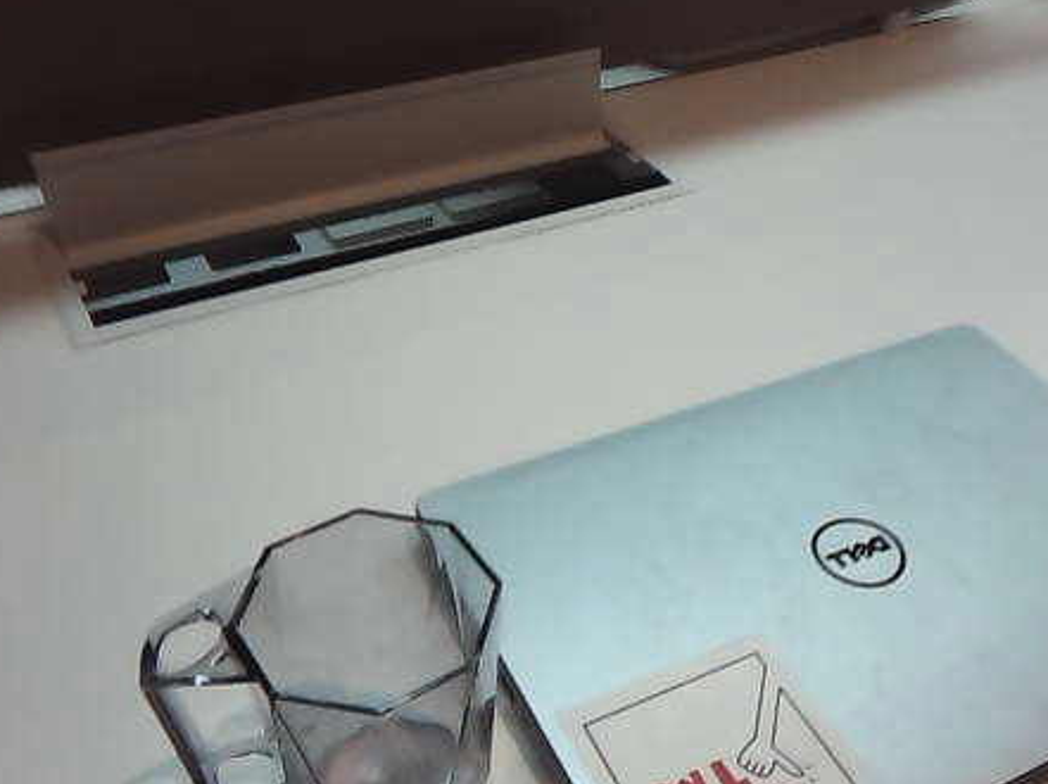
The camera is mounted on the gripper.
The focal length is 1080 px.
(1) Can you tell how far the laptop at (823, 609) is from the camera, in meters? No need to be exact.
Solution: Maybe 0.44 m.
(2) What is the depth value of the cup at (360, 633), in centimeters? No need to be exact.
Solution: 38 cm.
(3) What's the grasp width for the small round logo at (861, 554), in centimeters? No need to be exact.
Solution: roughly 4 cm
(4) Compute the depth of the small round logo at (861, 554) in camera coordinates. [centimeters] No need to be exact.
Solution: It's about 46 cm away.
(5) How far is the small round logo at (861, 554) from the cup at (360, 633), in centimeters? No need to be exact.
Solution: It's about 21 cm.
